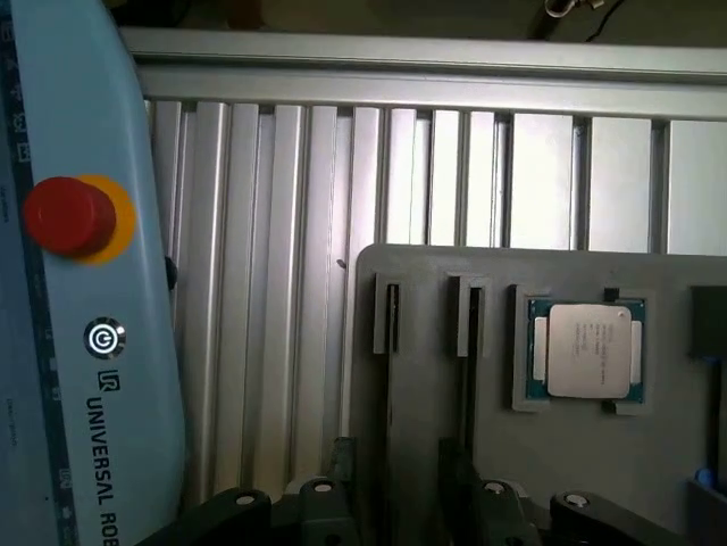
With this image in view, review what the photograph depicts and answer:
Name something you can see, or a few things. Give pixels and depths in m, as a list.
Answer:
- ram (389, 387): 0.195 m
- grey holder (433, 273): 0.214 m

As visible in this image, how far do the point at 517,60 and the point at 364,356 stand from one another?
168 millimetres

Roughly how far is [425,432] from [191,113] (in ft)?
0.66

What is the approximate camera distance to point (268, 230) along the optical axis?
22.8 centimetres

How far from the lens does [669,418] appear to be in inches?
8.30

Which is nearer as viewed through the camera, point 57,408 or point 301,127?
point 57,408

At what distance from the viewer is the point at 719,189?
0.730ft

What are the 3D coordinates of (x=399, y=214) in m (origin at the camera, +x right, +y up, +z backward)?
(0.018, 0.032, -0.225)

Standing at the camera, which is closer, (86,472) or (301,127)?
(86,472)

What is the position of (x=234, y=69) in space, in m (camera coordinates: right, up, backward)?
(-0.066, 0.108, -0.230)

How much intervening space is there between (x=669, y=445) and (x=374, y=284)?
160 mm

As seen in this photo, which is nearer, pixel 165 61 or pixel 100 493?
pixel 100 493

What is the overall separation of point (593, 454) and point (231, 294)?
0.19 meters

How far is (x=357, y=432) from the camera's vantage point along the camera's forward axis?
0.718ft

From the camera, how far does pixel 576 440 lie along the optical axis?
0.21 m

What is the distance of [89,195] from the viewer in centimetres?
16.6

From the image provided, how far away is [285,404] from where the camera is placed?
0.22 meters

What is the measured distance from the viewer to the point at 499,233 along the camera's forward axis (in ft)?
0.74
